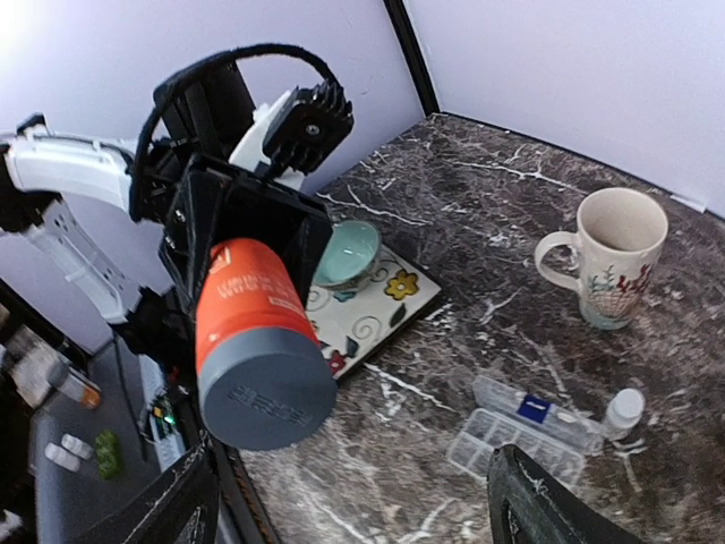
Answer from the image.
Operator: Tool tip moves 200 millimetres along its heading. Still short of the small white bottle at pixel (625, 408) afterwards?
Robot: nope
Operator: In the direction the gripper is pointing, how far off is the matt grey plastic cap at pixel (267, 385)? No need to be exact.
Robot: 4 centimetres or so.
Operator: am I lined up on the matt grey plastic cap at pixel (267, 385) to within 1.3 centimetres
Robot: nope
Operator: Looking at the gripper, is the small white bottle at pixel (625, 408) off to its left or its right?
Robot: Pretty sure it's right.
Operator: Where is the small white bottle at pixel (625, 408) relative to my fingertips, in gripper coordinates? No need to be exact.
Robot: Move the gripper 24 centimetres right, 13 centimetres down and 13 centimetres forward.
